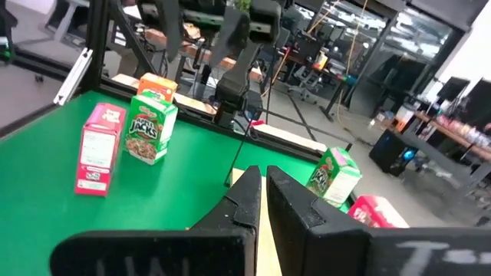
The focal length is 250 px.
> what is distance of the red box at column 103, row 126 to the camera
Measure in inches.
12.9
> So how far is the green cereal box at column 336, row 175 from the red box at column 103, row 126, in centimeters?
34.4
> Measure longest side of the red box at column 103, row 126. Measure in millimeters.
138
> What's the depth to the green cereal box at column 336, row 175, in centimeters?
39.4
